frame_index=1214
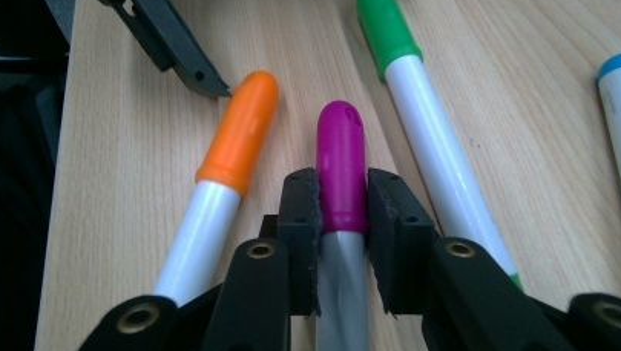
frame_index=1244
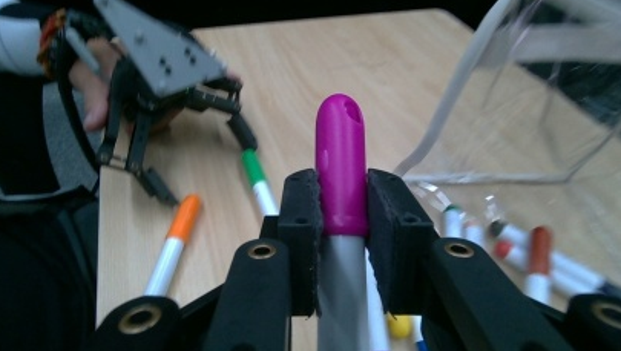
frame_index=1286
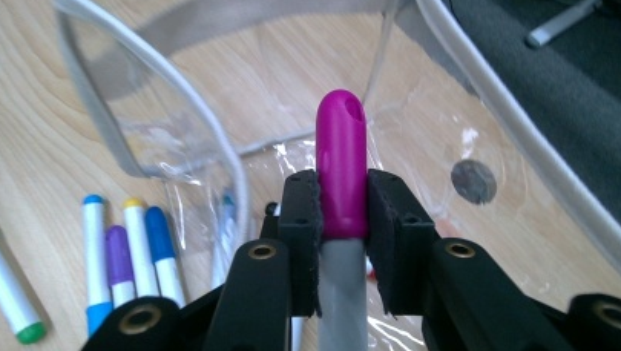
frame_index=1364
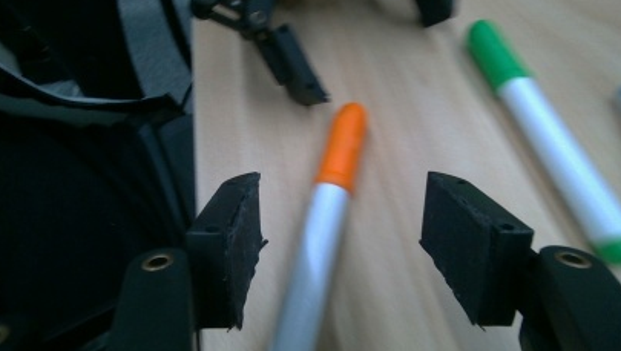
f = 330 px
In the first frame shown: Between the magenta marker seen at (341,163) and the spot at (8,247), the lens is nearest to the magenta marker seen at (341,163).
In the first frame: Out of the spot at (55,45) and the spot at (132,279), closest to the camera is the spot at (132,279).
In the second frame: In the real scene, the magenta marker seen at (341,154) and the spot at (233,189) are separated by 9.5 inches, point to point.
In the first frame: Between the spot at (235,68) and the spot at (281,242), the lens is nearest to the spot at (281,242).
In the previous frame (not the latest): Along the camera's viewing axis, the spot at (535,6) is 57.9 inches out.
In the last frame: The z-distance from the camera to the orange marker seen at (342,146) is 5.6 inches.
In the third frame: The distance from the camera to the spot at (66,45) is 5.1 inches.
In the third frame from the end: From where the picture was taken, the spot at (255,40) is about 20.1 inches away.
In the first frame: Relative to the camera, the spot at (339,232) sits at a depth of 3.3 inches.
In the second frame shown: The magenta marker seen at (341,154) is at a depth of 3.7 inches.
